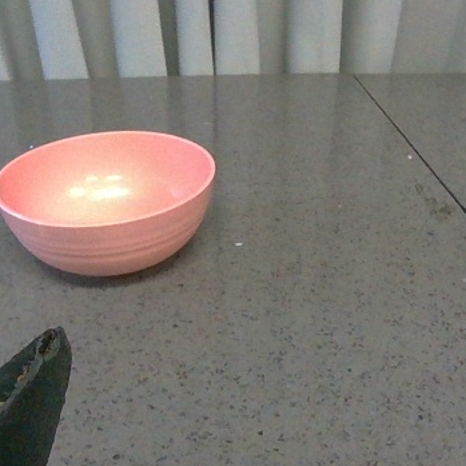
1. tcp to the deep pink bowl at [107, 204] along the approach axis, how far
Use centimeters.
roughly 26.9 cm
2. Exercise: find the lateral displacement from the fingertips to the deep pink bowl. Use centimeters.
left by 9.7 cm
